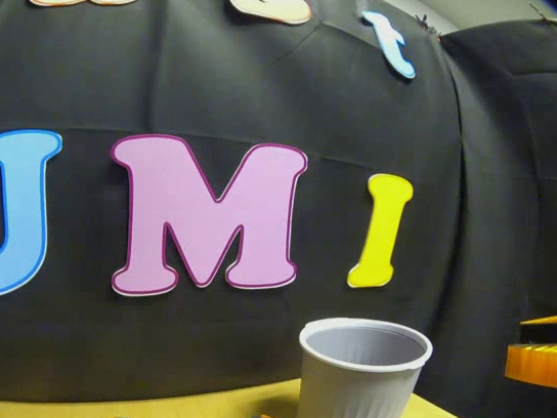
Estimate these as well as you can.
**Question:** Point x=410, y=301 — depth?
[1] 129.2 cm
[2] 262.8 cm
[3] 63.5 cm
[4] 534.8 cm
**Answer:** [3] 63.5 cm

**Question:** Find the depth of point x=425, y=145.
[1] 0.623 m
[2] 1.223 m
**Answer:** [1] 0.623 m

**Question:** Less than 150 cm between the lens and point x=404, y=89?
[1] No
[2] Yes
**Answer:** [2] Yes

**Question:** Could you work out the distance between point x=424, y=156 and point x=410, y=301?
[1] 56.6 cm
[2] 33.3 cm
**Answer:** [2] 33.3 cm

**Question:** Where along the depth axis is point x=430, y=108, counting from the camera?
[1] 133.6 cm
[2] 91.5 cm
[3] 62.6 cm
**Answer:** [3] 62.6 cm

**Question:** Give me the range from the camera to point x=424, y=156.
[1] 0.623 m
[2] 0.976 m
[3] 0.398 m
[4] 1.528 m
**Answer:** [1] 0.623 m

